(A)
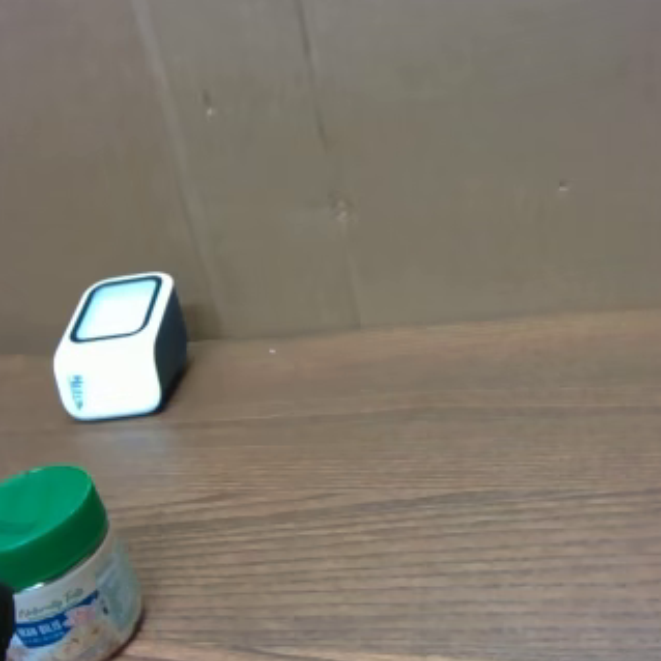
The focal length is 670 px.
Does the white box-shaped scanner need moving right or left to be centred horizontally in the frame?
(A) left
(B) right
B
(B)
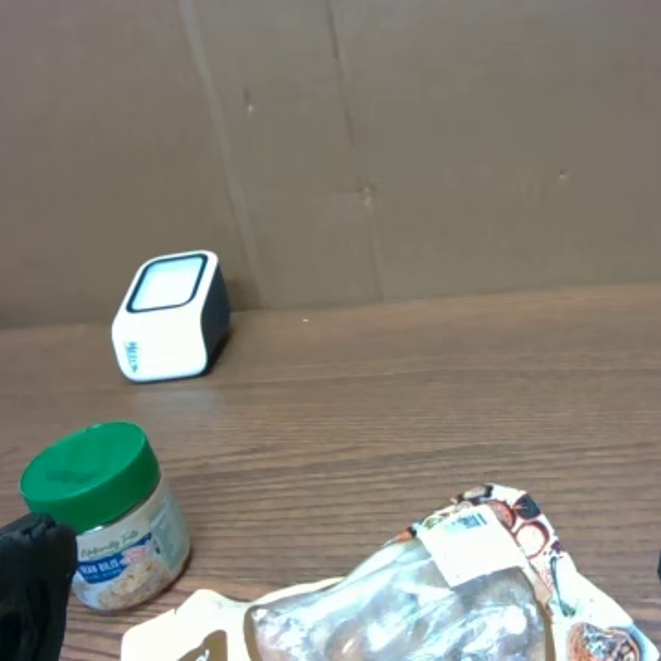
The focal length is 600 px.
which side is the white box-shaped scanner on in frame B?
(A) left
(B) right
A
